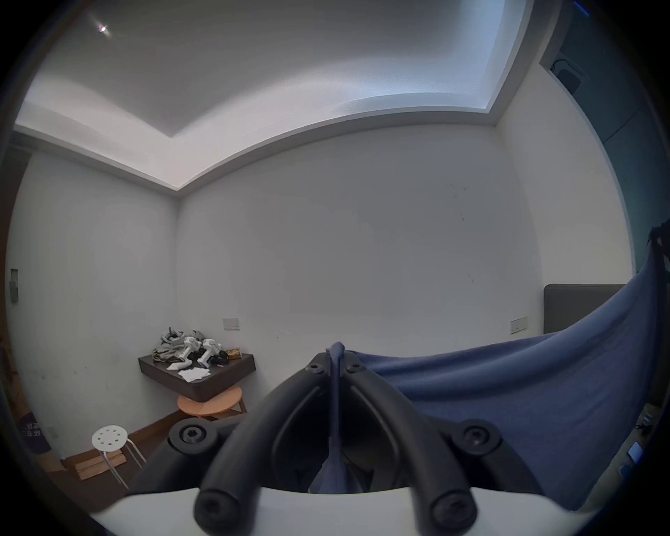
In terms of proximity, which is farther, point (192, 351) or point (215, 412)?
point (192, 351)

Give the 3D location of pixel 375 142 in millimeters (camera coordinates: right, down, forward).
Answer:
(298, -935, 1255)

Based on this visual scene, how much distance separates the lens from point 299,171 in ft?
4.491

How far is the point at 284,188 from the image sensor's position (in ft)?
4.554

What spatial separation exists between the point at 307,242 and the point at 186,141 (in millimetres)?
1585

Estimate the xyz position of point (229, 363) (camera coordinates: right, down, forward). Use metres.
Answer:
(-0.753, 0.675, 1.180)

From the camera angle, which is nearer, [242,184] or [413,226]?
[413,226]

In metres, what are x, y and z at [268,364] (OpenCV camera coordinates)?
(-0.514, 0.733, 1.355)

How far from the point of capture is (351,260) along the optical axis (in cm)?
125.5

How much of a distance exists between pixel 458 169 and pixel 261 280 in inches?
64.61

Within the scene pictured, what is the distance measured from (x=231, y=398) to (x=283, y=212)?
1.300 metres

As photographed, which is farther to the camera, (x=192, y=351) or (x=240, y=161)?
(x=240, y=161)

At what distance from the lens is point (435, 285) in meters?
1.131

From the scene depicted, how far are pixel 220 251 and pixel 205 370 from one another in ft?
3.143

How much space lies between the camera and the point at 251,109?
121.9 cm

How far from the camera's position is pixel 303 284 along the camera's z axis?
1317mm

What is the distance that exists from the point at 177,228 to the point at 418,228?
231.3cm

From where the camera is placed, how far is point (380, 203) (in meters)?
1.231

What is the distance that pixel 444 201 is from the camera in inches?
44.85

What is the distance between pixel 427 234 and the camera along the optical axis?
1.157 m

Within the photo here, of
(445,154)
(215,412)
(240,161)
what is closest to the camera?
(215,412)

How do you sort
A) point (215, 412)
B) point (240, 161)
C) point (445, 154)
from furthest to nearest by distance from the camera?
point (240, 161), point (445, 154), point (215, 412)

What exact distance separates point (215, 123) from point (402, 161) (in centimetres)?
159.9
